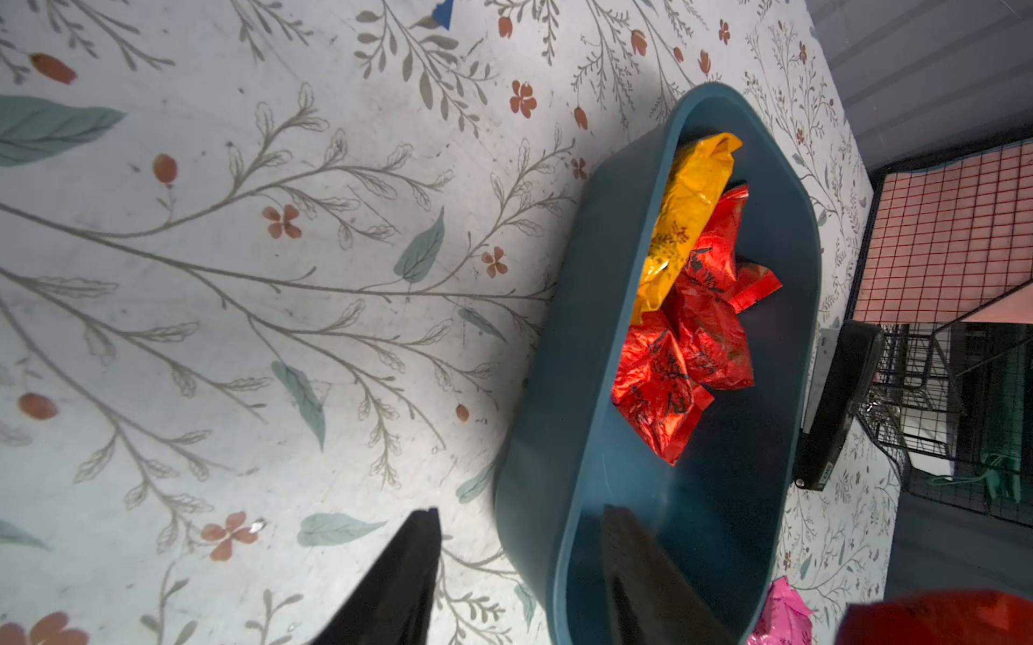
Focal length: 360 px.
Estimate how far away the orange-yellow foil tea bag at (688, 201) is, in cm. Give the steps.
Actual size ≈ 8.7 cm
Endpoints: (649, 310), (713, 135)
Apparent size = √((713 - 649)² + (310 - 135)²) = 186 px
Distance = focal length × actual size / apparent size = 360 × 8.7 / 186 = 16.8 cm
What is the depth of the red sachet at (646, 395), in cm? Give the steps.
Actual size ≈ 3.9 cm
Endpoints: (620, 411), (686, 373)
Apparent size = √((686 - 620)² + (411 - 373)²) = 76 px
Distance = focal length × actual size / apparent size = 360 × 3.9 / 76 = 18.5 cm
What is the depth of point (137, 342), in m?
0.111
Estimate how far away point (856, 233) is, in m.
0.450
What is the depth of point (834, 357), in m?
0.322
